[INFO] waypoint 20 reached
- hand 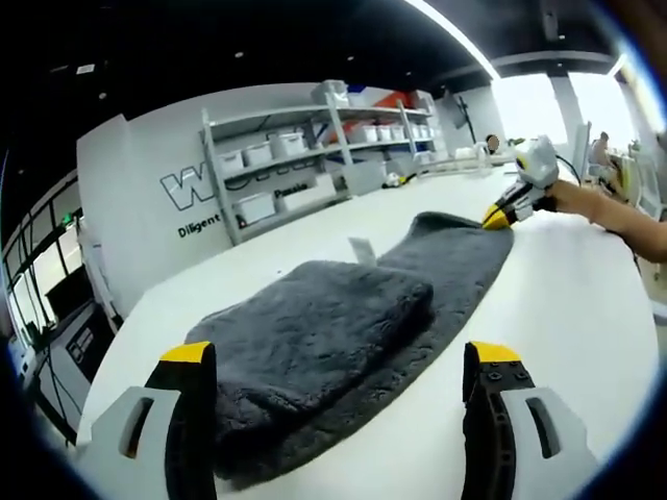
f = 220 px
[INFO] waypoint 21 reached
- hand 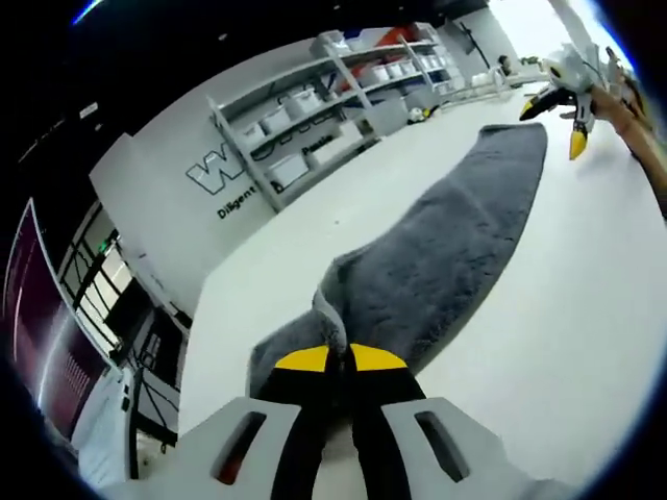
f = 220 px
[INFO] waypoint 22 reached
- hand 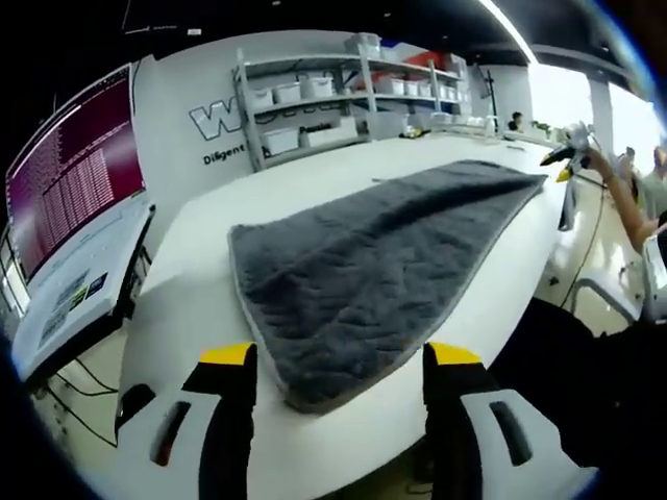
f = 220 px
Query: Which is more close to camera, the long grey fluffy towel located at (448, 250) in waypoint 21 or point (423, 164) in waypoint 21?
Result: the long grey fluffy towel located at (448, 250) in waypoint 21
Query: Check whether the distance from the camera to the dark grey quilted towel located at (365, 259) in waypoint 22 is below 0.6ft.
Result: no
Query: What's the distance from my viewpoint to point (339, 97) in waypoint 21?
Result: 6.8ft
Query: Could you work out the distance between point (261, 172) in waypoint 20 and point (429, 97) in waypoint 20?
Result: 15.5ft
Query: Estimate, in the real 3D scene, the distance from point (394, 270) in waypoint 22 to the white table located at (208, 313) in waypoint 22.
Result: 0.7ft
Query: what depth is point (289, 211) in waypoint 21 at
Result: 2.9ft
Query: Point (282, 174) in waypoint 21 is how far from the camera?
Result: 7.2ft
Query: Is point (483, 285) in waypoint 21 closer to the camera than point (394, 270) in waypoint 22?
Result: yes
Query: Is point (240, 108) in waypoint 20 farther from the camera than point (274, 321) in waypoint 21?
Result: yes
